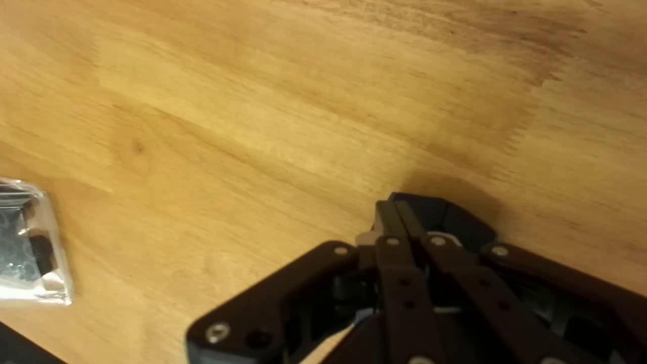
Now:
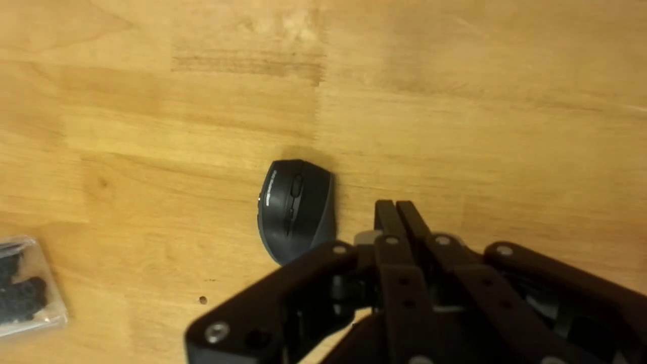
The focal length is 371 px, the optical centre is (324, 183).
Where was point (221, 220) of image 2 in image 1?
[293, 249]
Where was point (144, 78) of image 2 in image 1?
[226, 1]
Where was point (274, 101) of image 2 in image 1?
[440, 94]
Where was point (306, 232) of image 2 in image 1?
hidden
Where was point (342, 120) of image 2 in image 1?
[561, 160]
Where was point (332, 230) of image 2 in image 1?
hidden
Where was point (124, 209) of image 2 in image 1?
[160, 191]
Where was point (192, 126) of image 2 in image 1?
[285, 100]
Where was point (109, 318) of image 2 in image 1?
[120, 311]
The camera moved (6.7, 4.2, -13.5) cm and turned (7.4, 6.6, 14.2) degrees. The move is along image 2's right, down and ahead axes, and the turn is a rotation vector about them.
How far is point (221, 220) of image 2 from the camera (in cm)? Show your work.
In image 1: (293, 249)
Lens distortion: small
With the camera's turn undone = (293, 249) rotated by (-7.4, -6.6, -14.2) degrees = (272, 312)
Disparity in y = 312 - 220 = 92 px
Pixels from centre = 312 - 183 = 129 px
Depth = (focal length * move down - pixels from centre * move ahead) / disparity = (371 * 4.2 - 129 * (-13.5)) / 92 = (1558.2 - (-1741.5)) / 92 = 3299.7 / 92 = 35.9 cm
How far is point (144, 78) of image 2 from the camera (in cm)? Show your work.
In image 1: (226, 1)
Lens distortion: small
With the camera's turn undone = (226, 1) rotated by (-7.4, -6.6, -14.2) degrees = (149, 84)
Disparity in y = 84 - 78 = 6 px, too small to triangulate
Depth by eye ~ 32.9 cm
